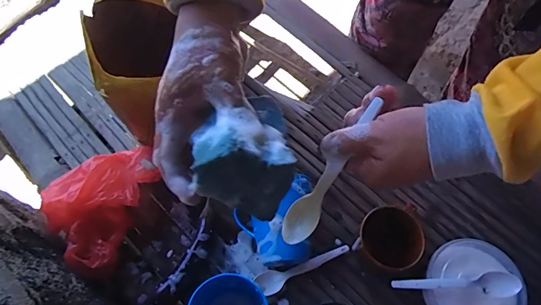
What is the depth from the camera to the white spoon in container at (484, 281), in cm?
47.5
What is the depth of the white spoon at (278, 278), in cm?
53.7
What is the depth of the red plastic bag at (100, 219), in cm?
54.4
